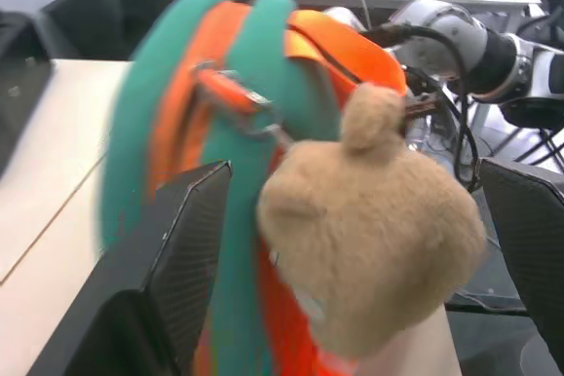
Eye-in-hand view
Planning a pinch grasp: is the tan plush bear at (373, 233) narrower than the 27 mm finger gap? no
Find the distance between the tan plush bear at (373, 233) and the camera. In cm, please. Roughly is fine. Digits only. 12
